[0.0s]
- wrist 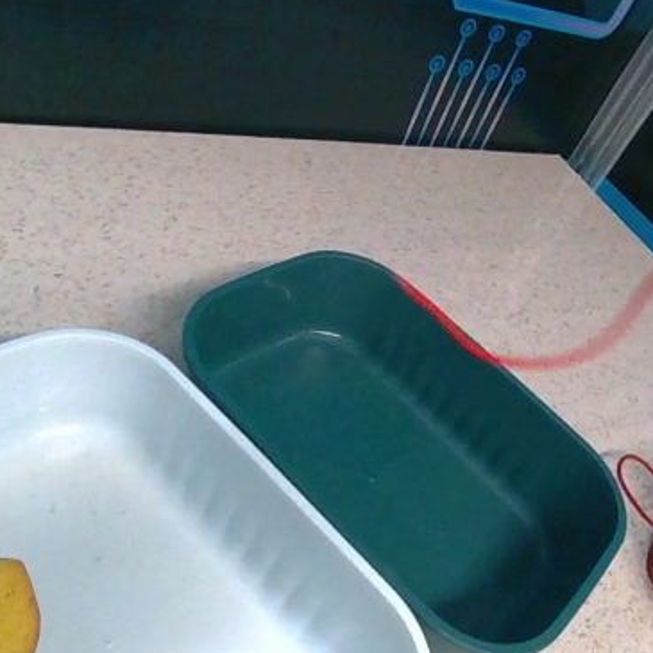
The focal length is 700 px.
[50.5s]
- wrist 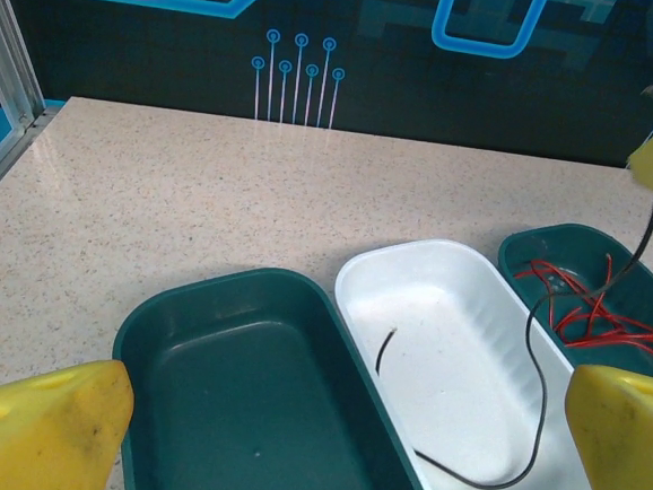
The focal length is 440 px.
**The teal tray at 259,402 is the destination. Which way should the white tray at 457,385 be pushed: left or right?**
Left.

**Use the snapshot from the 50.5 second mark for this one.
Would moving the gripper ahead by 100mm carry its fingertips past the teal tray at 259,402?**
No.

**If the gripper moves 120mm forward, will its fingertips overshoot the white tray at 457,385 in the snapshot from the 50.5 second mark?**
No.

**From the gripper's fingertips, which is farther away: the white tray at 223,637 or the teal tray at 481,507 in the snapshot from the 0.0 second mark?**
The teal tray.

